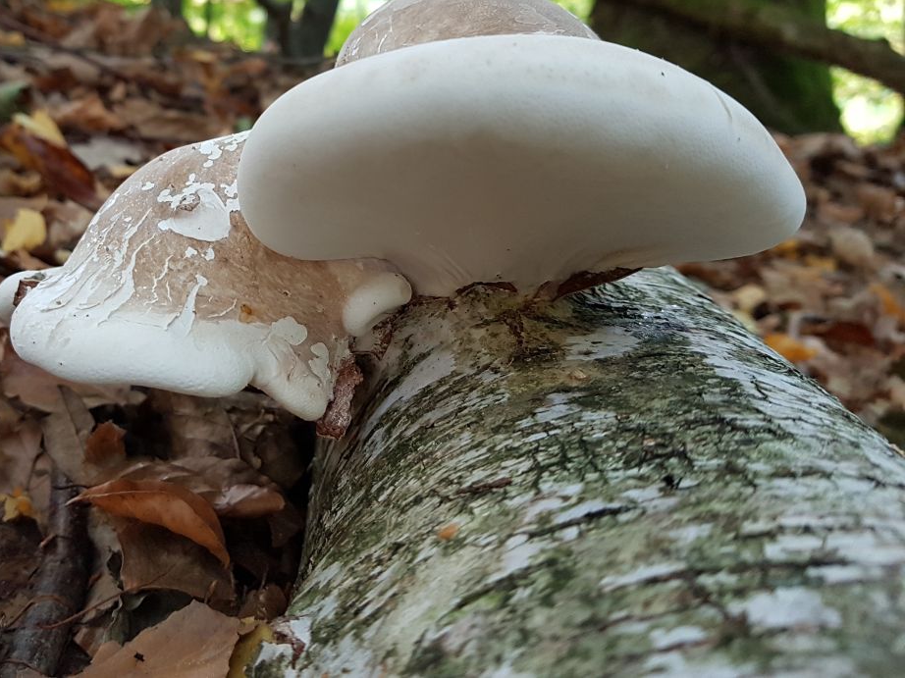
[request] Is point x=364, y=271 more remote from the camera than the fungus attached to log at pixel x=408, y=200?
[reply] Yes
[request] What's the length of the vector from the fungus cap at pixel x=516, y=166 to the fungus attached to log at pixel x=408, y=200? Report lengths in inches.
[reply] 1.3 in
[request] Can you tell how far point x=335, y=312 is from the camera? Report lengths in inches.
[reply] 12.5 in
[request] Report the point-to-point distance between point x=5, y=474 and point x=364, y=271. Report lengths in inches.
[reply] 6.3 in
[request] Check which of the fungus cap at pixel x=516, y=166 and point x=5, y=474 is farther from the camera.
[reply] Point x=5, y=474
[request] From this vantage point, how far off is point x=376, y=339? Report lengths in inches.
[reply] 12.6 in
